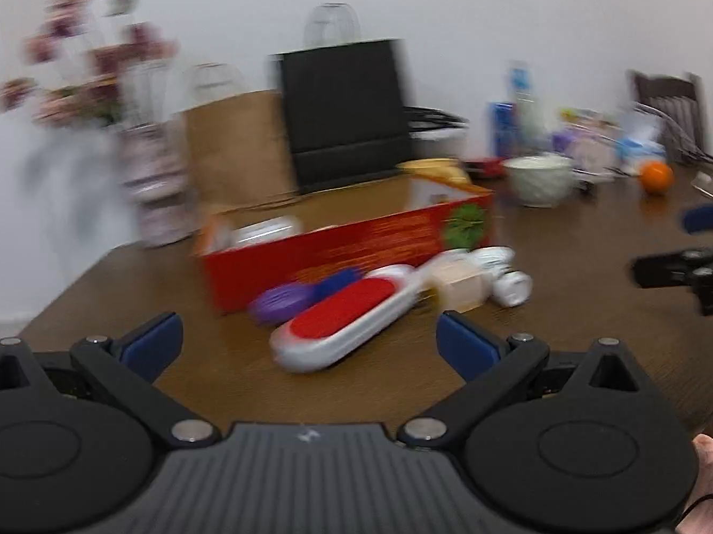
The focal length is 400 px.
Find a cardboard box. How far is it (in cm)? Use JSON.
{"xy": [406, 218], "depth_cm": 41.2}
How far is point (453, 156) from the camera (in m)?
0.808
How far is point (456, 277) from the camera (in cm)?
32.2
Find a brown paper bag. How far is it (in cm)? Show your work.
Position in the image: (239, 160)
Edges: (189, 162), (287, 143)
Apparent size = √((287 − 189)² + (162 − 143)²) = 100 px
True size ≈ 21.1 cm
Distance from the camera = focal length × true size ÷ apparent size = 400 × 21.1 ÷ 100 = 84.4 cm
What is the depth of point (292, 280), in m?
0.409
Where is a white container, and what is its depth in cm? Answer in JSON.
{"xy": [542, 179], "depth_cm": 53.4}
